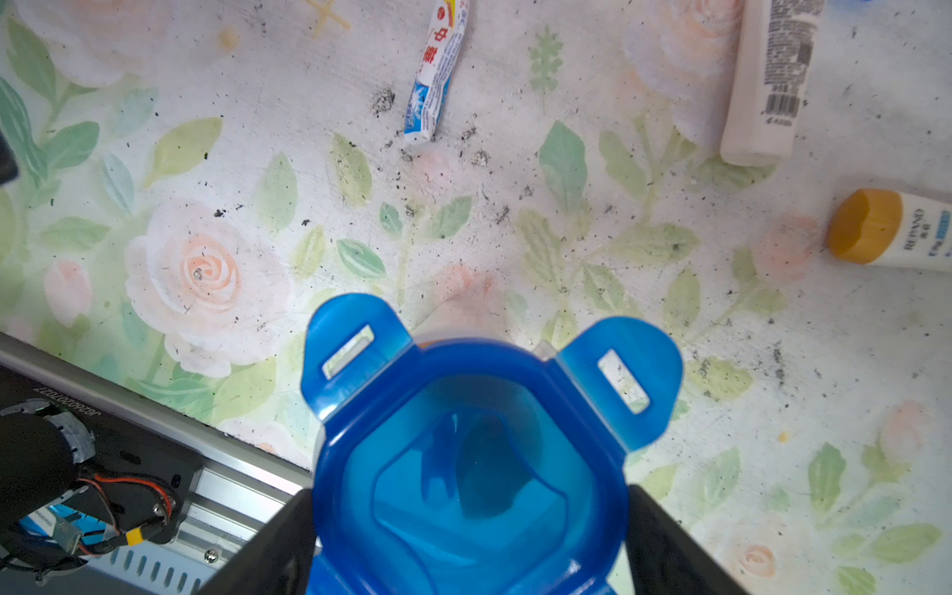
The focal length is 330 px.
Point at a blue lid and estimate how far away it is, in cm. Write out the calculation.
Location: (471, 492)
Endpoints: (324, 444), (646, 444)
Size in pixels = 646 - 324 = 322 px
Actual size: about 8.7 cm
Distance = focal length * actual size / size in pixels = 330 * 8.7 / 322 = 8.9 cm
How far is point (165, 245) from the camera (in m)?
0.223
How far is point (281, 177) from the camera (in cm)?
21.8
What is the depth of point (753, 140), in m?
0.205
